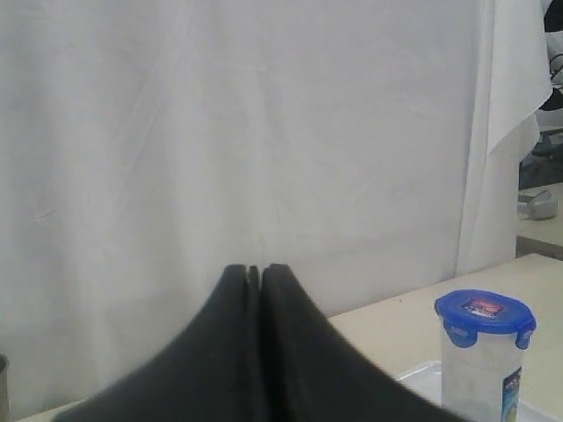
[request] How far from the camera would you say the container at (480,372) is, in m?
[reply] around 0.508 m
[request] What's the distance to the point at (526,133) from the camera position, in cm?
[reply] around 107.6 cm
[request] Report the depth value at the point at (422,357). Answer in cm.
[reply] around 75.1 cm
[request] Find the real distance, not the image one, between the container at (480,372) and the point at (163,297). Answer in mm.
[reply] around 430 mm
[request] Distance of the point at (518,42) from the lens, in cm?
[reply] around 95.1 cm
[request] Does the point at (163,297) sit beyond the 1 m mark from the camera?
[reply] no
